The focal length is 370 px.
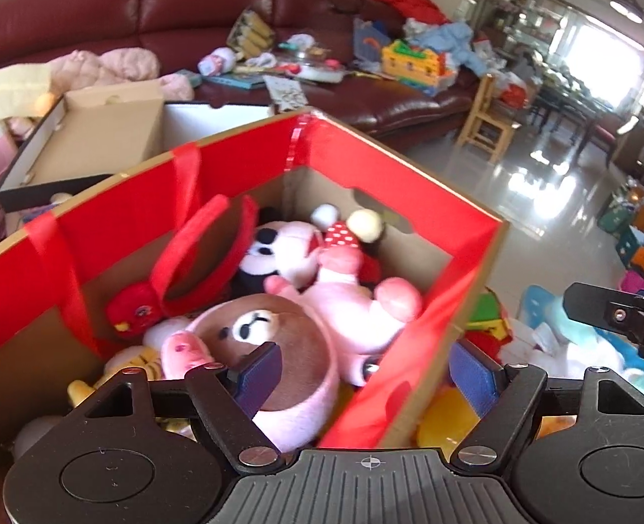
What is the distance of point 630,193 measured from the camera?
87.08 inches

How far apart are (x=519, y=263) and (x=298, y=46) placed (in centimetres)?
150.0

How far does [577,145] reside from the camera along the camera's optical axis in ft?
13.001

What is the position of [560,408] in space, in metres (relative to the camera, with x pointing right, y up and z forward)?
(0.062, -0.040, 0.079)

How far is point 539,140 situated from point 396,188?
425.2 cm

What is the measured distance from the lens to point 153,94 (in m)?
0.639

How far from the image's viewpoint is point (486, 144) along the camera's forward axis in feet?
8.512

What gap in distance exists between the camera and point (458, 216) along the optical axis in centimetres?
37.3

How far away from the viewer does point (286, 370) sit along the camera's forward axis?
24.9cm

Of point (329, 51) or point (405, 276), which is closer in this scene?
point (405, 276)

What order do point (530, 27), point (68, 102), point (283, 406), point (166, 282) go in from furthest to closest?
point (530, 27) > point (68, 102) > point (166, 282) > point (283, 406)

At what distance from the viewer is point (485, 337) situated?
44.2 centimetres

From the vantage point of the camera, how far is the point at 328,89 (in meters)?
1.480

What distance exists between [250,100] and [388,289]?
1064mm

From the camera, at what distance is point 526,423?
0.067m

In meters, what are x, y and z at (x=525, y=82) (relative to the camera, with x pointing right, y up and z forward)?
(1.814, 1.656, 2.739)

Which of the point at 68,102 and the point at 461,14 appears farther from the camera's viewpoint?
the point at 461,14

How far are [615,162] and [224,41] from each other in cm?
507.8

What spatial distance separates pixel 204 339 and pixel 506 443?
0.810ft

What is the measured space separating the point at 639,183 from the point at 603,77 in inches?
114.00

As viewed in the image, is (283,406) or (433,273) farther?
(433,273)

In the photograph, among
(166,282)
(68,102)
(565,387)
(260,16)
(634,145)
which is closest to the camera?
(565,387)

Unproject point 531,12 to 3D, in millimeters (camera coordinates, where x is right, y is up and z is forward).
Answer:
(3125, 3937, 4151)
